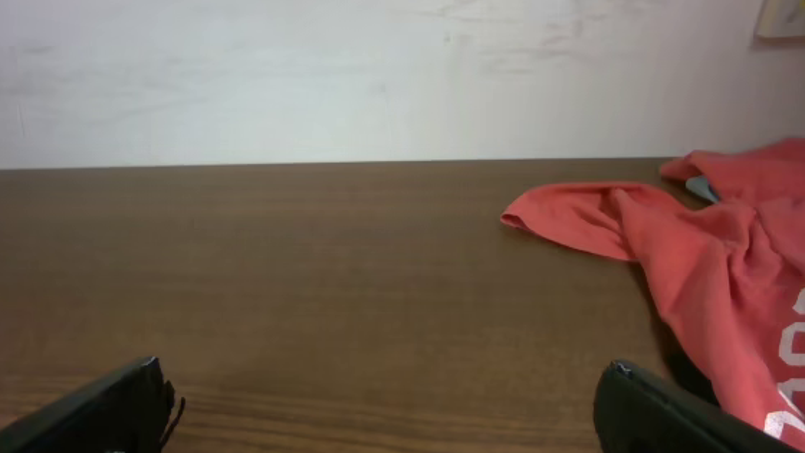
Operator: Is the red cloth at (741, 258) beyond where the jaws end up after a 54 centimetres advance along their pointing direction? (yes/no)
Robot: no
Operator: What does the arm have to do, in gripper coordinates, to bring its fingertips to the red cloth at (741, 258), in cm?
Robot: right 25.6 centimetres, down 9.6 centimetres and forward 21.7 centimetres
